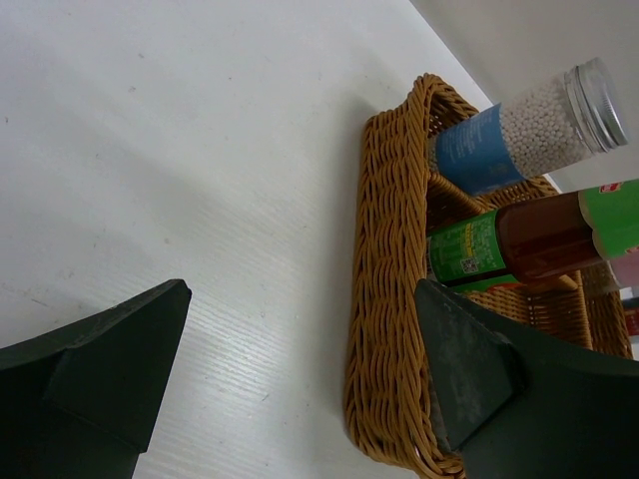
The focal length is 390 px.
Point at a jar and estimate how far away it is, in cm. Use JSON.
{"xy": [562, 122], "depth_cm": 23.6}
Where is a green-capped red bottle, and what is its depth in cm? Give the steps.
Location: (531, 241)
Opposite edges: (528, 200), (544, 280)
Size in pixels = sqrt((544 - 528)^2 + (280 - 200)^2) = 82 px
Real size ≈ 4.9 cm
Depth = focal length * real size / size in pixels = 390 * 4.9 / 82 = 23.3 cm
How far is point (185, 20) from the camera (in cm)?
24.7
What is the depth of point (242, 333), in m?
0.215
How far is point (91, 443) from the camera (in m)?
0.088
